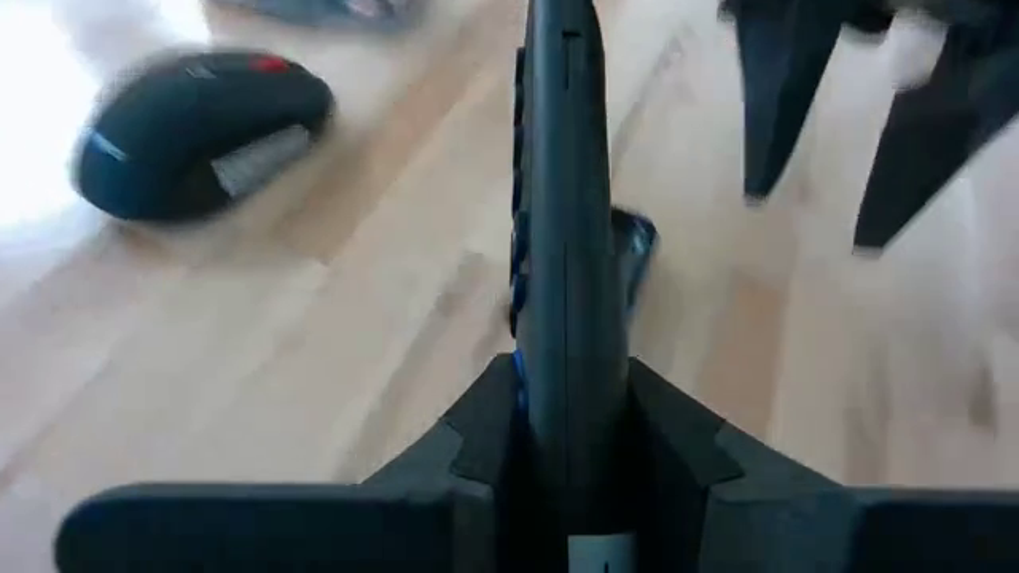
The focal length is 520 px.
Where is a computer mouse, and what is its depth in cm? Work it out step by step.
Position in the image: (210, 120)
Edges: (100, 207), (287, 59)
Apparent size = sqrt((287 - 100)^2 + (207 - 59)^2) = 238 px
Actual size: about 9.5 cm
Distance = focal length * actual size / apparent size = 520 * 9.5 / 238 = 20.8 cm
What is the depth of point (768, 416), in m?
0.20
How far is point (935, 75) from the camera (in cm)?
17.0
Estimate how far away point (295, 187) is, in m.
0.22
